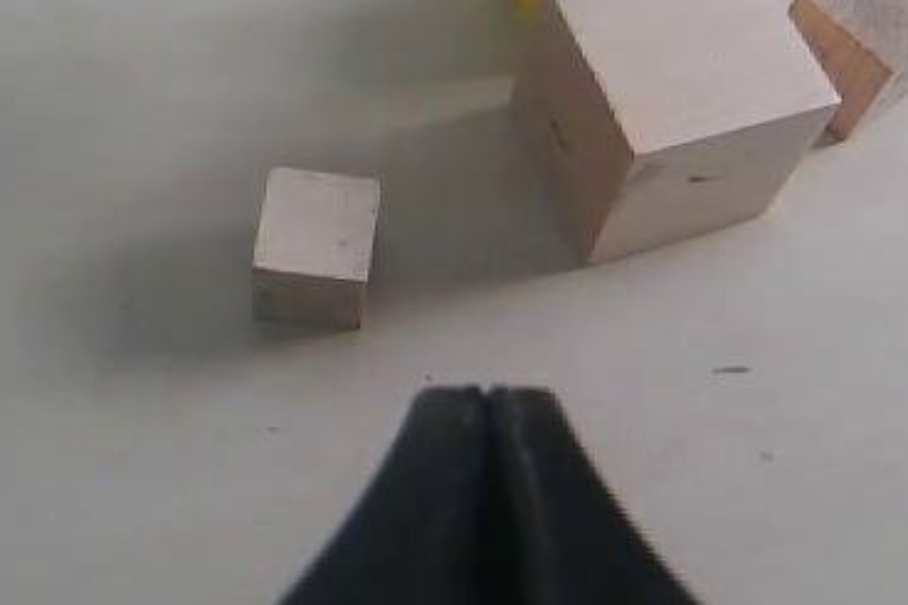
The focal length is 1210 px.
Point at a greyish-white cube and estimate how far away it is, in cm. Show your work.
Location: (321, 216)
Opposite edges: (304, 324), (324, 172)
Apparent span = √((324 - 304)² + (324 - 172)²) = 153 px
Physical span ≈ 5.4 cm
Distance = focal length × physical span / apparent span = 1210 × 5.4 / 153 = 42.7 cm
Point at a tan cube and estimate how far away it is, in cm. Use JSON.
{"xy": [672, 100], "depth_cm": 40.3}
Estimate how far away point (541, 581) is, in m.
0.082
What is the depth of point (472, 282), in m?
0.445
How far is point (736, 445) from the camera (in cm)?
42.5
